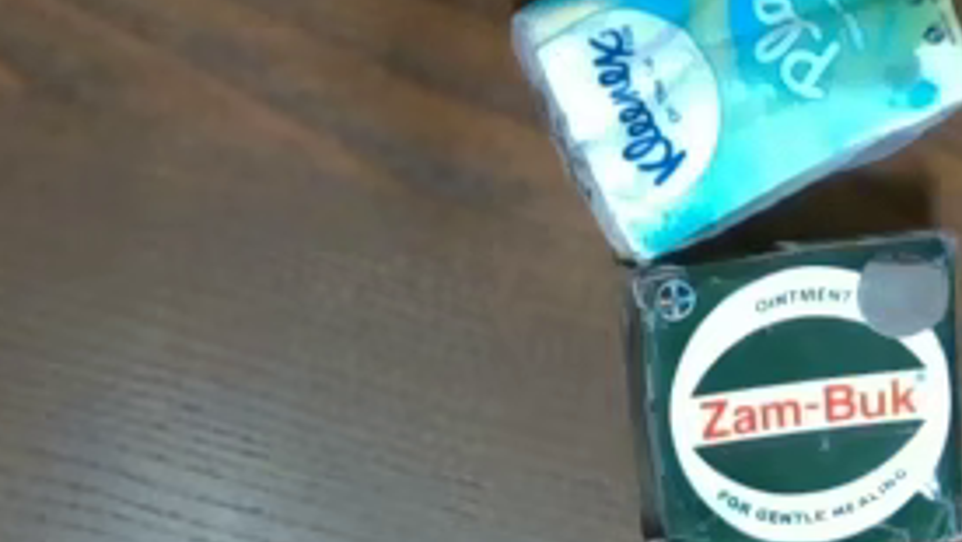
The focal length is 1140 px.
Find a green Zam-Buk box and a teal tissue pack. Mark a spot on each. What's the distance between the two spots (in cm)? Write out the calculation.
Green Zam-Buk box: pixel (792, 344), depth ≈ 22.2 cm
Teal tissue pack: pixel (746, 54), depth ≈ 20.2 cm
Offset in the image plane ≈ 5.2 cm
Depth offset = 22.2 - 20.2 = 2.0 cm
Distance = sqrt(offset in the image plane^2 + depth offset^2) = sqrt(5.2^2 + 2.0^2) = 5.6 cm
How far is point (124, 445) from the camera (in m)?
0.245
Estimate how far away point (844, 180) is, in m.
0.239
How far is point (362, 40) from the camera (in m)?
0.230
